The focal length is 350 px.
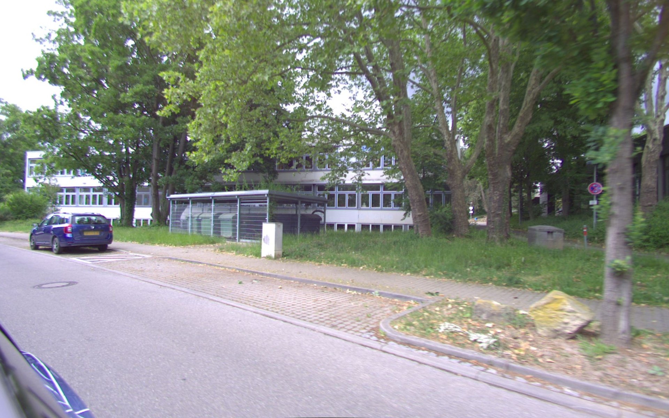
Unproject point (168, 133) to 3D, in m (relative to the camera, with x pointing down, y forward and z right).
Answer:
(-4.98, 23.91, -11.09)

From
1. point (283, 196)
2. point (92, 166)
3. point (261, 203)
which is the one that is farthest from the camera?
point (92, 166)

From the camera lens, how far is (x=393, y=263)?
9.29m

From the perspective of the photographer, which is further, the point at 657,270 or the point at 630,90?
the point at 657,270

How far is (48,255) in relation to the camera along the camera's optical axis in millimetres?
13068

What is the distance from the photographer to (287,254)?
38.0ft

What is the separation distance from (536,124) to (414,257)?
17.0 metres

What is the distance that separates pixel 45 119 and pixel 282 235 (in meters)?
20.9

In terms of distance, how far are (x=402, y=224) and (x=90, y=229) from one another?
25.8 m

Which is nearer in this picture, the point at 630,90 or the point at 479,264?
the point at 630,90

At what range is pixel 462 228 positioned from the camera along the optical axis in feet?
54.3

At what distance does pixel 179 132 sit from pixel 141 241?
8978 mm

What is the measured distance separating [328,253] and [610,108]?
987 cm

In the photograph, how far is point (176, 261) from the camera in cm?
1078

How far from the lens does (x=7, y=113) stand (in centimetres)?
5089

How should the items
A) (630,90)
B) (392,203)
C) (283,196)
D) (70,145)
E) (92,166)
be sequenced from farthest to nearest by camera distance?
(392,203), (92,166), (70,145), (283,196), (630,90)

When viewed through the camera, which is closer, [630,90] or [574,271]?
[630,90]

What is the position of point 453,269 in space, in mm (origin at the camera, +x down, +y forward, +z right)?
(1344, 7811, 2799)

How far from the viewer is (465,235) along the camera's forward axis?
16510 millimetres

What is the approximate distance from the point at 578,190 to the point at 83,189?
5378cm

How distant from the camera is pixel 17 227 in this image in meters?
32.7

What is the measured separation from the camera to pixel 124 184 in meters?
30.5

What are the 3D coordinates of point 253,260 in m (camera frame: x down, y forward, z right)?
(1.63, 10.99, -2.40)
